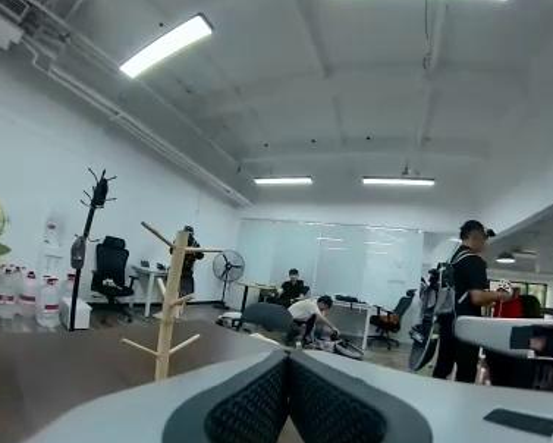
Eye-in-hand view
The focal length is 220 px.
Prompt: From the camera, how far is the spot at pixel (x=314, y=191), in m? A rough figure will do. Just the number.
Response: 5.3

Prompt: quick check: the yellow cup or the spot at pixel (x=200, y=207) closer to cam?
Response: yellow cup not visible

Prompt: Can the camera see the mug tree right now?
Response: yep

